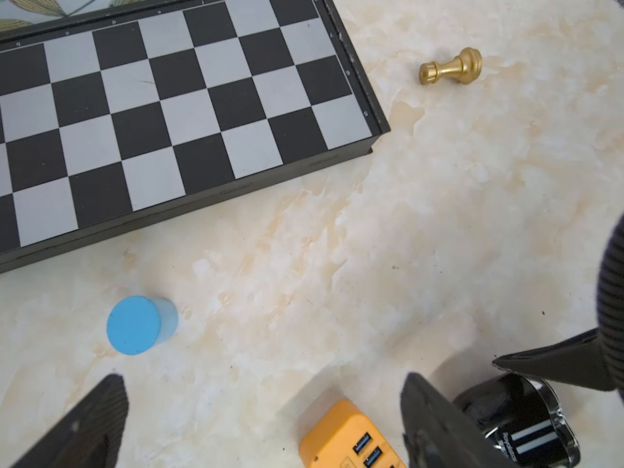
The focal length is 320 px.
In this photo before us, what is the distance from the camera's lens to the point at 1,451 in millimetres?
192

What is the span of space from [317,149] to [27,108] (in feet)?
0.685

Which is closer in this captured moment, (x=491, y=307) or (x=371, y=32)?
(x=491, y=307)

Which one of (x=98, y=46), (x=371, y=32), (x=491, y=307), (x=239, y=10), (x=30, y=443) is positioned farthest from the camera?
(x=371, y=32)

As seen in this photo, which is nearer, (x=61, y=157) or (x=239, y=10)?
(x=61, y=157)

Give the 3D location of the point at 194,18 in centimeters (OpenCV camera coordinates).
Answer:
(-9.4, -16.2, 24.0)

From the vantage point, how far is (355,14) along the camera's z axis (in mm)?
318

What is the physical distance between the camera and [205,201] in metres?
0.236

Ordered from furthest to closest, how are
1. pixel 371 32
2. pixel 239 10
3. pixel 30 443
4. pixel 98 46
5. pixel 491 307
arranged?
pixel 371 32 → pixel 491 307 → pixel 239 10 → pixel 98 46 → pixel 30 443

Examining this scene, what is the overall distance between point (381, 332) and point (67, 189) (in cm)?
24.2

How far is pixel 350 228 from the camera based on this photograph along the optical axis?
272mm

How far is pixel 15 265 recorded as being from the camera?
20.4cm

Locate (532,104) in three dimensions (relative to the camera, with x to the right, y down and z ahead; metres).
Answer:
(0.207, -0.117, 0.336)

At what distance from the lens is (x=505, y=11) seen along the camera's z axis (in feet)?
1.170

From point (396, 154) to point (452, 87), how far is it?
0.091 meters

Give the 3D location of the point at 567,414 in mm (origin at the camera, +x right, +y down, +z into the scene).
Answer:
(184, 122, 278)

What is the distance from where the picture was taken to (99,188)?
7.87 inches

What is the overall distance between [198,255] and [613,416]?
328mm

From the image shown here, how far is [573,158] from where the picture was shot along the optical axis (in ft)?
1.085

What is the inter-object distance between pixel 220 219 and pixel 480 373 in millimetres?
224

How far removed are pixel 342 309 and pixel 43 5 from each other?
1.138 ft

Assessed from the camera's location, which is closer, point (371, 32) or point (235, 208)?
point (235, 208)

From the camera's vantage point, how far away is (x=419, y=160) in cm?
29.9
